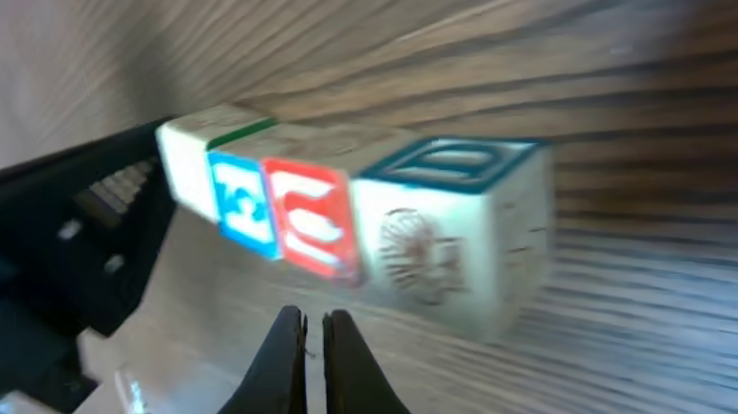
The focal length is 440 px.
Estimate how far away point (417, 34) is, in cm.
10.2
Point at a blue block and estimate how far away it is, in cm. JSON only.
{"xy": [236, 171], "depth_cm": 12.3}
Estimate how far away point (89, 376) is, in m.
0.15
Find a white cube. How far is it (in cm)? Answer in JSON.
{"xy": [455, 197], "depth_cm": 7.5}
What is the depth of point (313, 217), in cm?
10.5
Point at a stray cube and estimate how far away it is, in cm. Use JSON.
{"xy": [190, 134], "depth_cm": 14.1}
